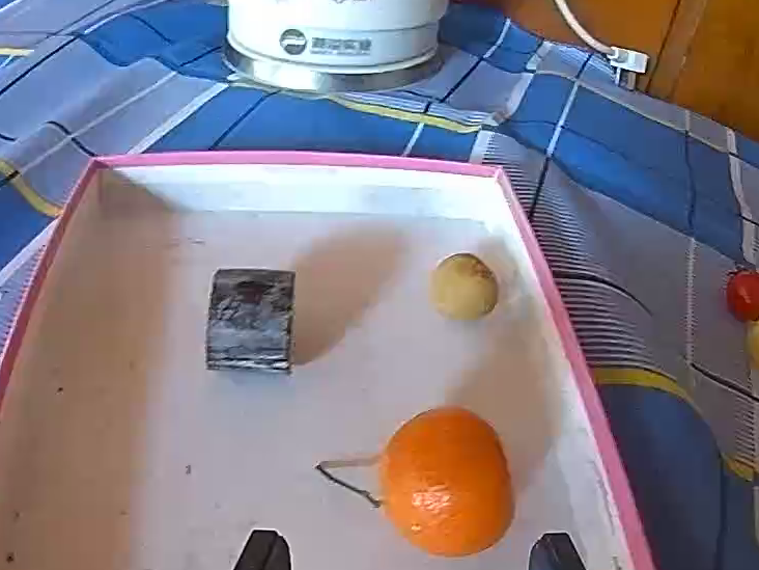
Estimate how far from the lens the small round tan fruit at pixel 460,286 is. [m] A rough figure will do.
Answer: roughly 0.24 m
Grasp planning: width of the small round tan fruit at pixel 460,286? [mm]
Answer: roughly 26 mm
